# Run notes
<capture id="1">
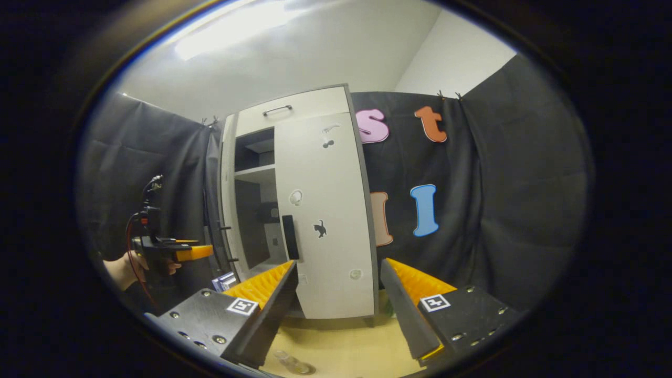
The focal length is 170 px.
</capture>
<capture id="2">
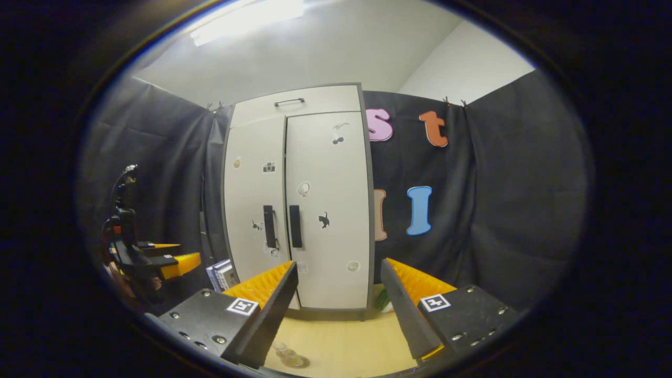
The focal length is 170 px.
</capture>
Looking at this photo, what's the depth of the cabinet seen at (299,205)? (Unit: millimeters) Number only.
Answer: 491
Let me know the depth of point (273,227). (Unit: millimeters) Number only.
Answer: 477
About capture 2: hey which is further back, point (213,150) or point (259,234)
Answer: point (213,150)
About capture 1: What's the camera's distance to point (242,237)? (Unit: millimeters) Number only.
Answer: 594
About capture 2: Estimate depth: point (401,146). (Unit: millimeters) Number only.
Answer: 880
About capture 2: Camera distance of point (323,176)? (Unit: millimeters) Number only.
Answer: 495
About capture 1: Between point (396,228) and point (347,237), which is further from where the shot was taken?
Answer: point (396,228)
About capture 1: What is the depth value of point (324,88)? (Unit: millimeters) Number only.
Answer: 527
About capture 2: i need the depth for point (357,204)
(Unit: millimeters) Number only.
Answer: 486
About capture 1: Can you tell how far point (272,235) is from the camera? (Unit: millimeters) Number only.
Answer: 791
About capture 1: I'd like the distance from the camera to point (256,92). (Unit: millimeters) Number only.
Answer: 1851
